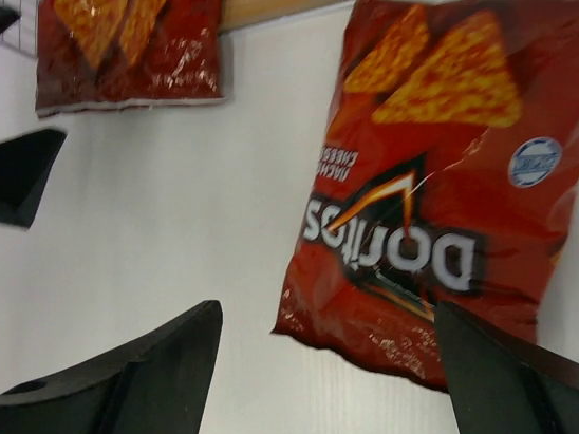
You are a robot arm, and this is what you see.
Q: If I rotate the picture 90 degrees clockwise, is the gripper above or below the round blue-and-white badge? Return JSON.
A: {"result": "above"}
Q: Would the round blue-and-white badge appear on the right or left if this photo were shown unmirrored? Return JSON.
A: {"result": "right"}
